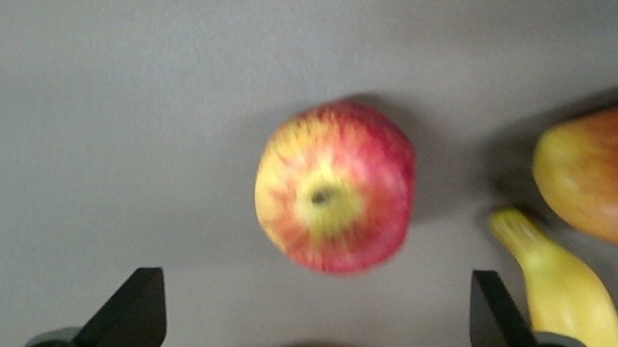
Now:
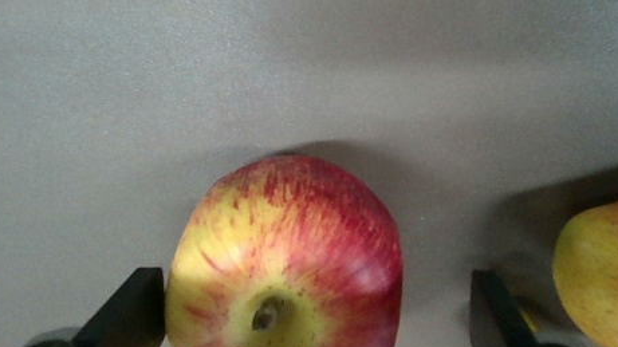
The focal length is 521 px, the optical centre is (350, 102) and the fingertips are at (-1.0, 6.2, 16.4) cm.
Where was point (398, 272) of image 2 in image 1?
[411, 171]
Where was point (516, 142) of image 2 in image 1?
[507, 83]
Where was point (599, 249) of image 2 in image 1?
[560, 148]
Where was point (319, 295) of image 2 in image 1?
[355, 182]
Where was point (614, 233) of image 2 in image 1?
[571, 137]
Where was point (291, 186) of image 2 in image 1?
[334, 114]
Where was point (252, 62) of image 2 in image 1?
[308, 41]
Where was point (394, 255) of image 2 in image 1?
[406, 156]
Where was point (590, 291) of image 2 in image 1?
[554, 178]
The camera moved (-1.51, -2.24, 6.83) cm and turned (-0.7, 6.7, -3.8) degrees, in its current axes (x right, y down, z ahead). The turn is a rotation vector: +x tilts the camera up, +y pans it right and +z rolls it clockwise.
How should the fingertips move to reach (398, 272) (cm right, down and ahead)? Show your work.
Match in image 1: (411, 171)
Lens distortion: small
Corrected for the turn = (411, 171) rotated by (0.7, -6.7, 3.8) degrees = (345, 166)
Parallax in y = 166 - 272 = -106 px
Pixels from centre = 166 - 102 = 64 px
Depth = (focal length * move down - pixels from centre * move ahead) / parallax = (521 * (-2.24) - 64 * 6.83) / (-106) = (-1167.04 - 437.12) / (-106) = -1604.16 / (-106) = 15.1 cm
Right of the camera = (x - centre x) * depth / focal length = (398 - 350) * 15.1 / 521 = 1.4 cm
Down from the camera = (y - centre y) * depth / focal length = (272 - 102) * 15.1 / 521 = 4.9 cm
Offset = (right, down, depth) - fingertips = (1.4, 4.9, 15.1) - (-1.0, 6.2, 16.4) = (2.4, -1.3, -1.3) cm
Would the fingertips close on that exact spot? maybe
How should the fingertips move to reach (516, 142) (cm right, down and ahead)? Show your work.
Match in image 1: (507, 83)
Lens distortion: small
Corrected for the turn = (507, 83) rotated by (0.7, -6.7, 3.8) degrees = (444, 85)
Parallax in x = 444 - 516 = -72 px
Pixels from centre = 444 - 350 = 94 px
Depth = (focal length * move right - pixels from centre * move ahead) / parallax = (521 * (-1.51) - 94 * 6.83) / (-72) = (-786.71 - 642.02) / (-72) = -1428.73 / (-72) = 19.8 cm
Right of the camera = (x - centre x) * depth / focal length = (516 - 350) * 19.8 / 521 = 6.3 cm
Down from the camera = (y - centre y) * depth / focal length = (142 - 102) * 19.8 / 521 = 1.5 cm
Offset = (right, down, depth) - fingertips = (6.3, 1.5, 19.8) - (-1.0, 6.2, 16.4) = (7.3, -4.7, 3.4) cm
Would the fingertips close on that exact spot? no
